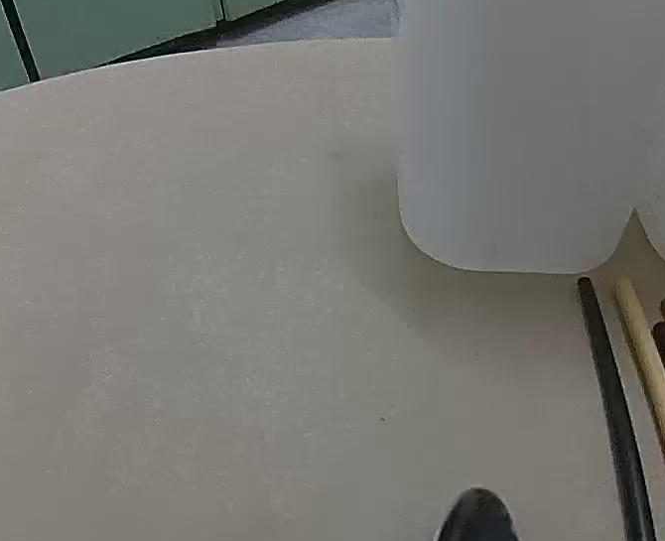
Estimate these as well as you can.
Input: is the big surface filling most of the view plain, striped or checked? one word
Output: Plain
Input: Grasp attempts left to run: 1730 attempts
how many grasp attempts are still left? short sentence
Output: There are 1730 grasp attempts left.
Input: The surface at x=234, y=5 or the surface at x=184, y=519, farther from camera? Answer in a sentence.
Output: The farther one is the surface at x=234, y=5.
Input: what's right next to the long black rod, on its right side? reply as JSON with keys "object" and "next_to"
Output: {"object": "light wooden-looking rod", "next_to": "long black rod"}
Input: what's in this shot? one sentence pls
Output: A close view of a pale tabletop with a smooth white rounded object at the upper right, a black rod and a light wooden-looking rod at the right edge, and green panels in the background.
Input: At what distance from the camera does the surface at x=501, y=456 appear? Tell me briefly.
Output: Depth: 5.0 in.
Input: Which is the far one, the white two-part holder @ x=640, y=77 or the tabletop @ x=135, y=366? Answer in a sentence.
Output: The tabletop lies farther out.
